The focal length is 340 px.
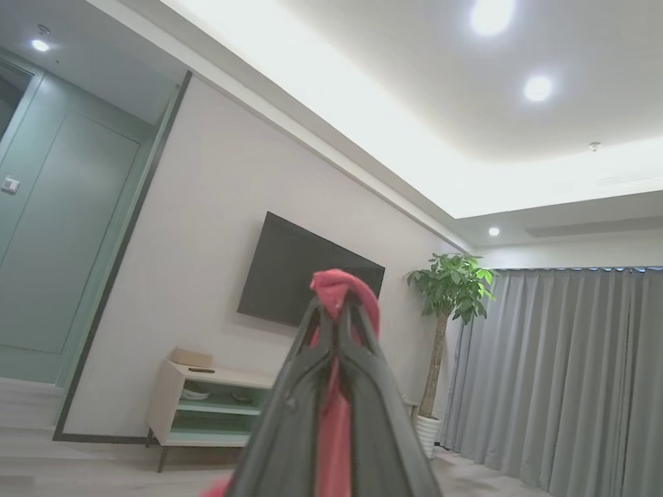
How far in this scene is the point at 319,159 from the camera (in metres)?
2.754

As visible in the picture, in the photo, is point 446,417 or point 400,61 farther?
point 446,417

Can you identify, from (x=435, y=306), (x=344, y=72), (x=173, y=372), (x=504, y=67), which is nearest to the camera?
(x=173, y=372)

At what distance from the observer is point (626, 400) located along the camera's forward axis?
2.543 meters

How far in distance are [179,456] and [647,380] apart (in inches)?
134.06

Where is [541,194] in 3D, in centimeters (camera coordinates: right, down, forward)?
(176.5, -45.5, 288.8)

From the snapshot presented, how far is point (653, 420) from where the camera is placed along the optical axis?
237.2 cm

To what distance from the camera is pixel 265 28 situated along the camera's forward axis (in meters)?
2.180

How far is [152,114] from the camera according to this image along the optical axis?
10.076 ft

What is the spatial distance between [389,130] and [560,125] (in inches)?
46.58

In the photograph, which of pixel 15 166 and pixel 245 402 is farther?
pixel 15 166

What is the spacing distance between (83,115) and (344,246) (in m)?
2.481

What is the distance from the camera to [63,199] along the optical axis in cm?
278.6

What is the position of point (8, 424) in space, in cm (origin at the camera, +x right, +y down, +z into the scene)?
(-175.1, 94.6, 170.5)

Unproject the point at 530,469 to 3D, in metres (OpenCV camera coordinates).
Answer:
(1.768, 1.959, 2.826)

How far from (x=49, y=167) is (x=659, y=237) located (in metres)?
5.059

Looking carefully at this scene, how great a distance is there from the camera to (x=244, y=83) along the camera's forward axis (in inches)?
94.95

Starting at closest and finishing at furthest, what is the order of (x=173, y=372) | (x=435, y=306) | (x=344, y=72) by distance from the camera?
1. (x=173, y=372)
2. (x=344, y=72)
3. (x=435, y=306)

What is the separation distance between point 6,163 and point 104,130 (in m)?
0.769

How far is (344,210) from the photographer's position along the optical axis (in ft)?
9.410

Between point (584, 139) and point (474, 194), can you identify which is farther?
point (474, 194)

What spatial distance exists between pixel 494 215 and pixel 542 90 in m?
1.331

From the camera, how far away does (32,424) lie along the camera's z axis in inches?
70.02
